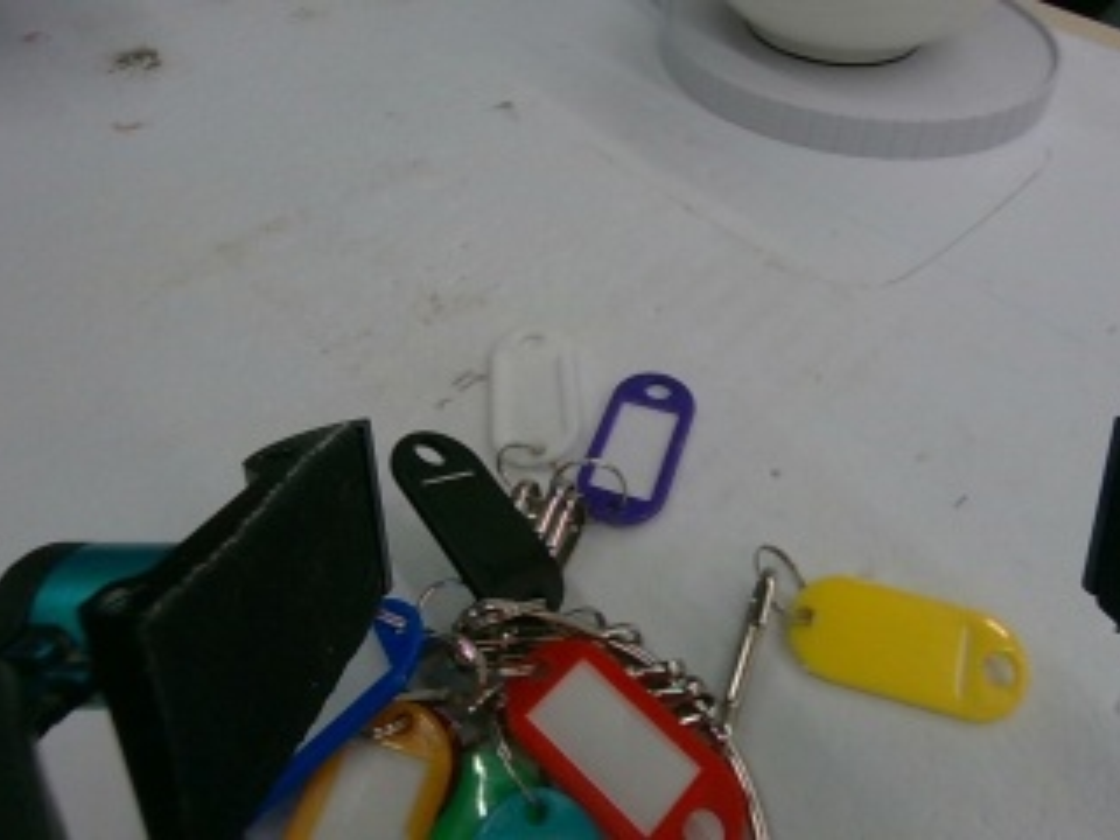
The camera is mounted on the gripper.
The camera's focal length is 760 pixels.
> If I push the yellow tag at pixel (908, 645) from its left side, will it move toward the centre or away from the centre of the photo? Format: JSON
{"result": "away from the centre"}
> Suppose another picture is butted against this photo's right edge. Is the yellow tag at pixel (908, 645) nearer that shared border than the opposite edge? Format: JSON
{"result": "yes"}
